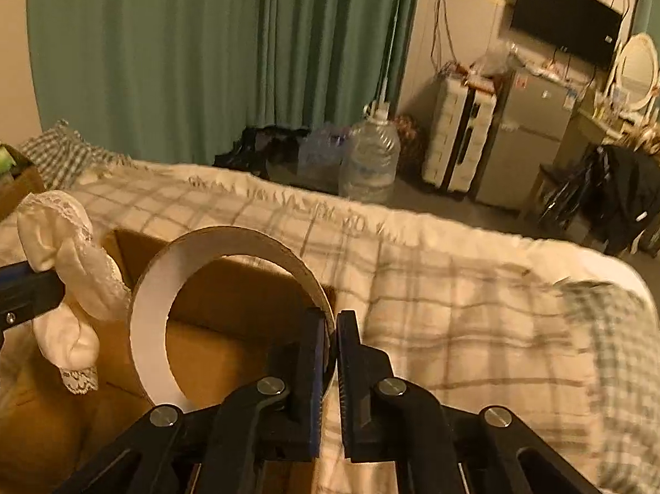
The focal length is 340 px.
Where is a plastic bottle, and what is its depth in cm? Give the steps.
Pixel: (374, 143)
Endpoints: (345, 147), (399, 157)
Size in pixels = √((399 − 345)² + (157 − 147)²) = 55 px
True size ≈ 25.9 cm
Distance = focal length × true size ÷ size in pixels = 340 × 25.9 ÷ 55 = 160.1 cm
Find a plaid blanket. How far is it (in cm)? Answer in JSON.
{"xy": [479, 332], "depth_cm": 29.6}
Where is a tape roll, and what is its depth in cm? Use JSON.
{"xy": [169, 269], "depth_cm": 13.0}
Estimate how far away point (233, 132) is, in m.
1.964
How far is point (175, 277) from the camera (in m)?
0.134
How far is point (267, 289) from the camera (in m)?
0.248
